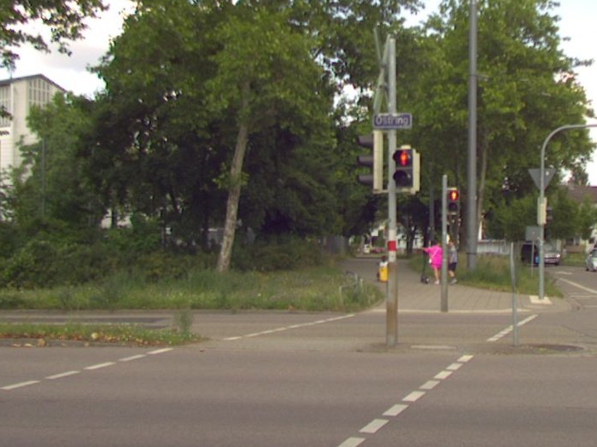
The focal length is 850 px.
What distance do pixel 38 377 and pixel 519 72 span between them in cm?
3026

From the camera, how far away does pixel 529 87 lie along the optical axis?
116ft

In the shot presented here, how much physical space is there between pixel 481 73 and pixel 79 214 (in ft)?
57.5

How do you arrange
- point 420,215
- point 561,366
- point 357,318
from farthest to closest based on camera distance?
point 420,215, point 357,318, point 561,366

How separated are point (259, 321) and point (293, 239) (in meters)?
21.0

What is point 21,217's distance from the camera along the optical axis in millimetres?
33592

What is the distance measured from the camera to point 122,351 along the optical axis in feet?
38.2

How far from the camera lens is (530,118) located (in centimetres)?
3739

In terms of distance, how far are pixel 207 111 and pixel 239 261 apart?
796 cm

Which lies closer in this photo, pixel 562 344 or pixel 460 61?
pixel 562 344

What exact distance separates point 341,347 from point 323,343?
2.78ft

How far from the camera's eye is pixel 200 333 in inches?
588

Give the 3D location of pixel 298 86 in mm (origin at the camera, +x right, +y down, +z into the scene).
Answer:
(11, -3489, 22358)

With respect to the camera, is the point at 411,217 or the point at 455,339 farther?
the point at 411,217

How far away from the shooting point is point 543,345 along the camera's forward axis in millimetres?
12364

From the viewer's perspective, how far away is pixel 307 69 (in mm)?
27463

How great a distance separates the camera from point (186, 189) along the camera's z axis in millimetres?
32751

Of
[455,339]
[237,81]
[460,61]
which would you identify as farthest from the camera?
[460,61]

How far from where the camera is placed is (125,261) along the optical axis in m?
29.0

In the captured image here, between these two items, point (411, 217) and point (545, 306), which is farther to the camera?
point (411, 217)

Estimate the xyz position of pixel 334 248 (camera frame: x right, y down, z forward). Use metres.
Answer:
(2.32, 1.55, 53.63)

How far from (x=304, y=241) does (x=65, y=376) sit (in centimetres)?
3036

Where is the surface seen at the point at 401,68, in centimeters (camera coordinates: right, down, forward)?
(332, -483, 2724)
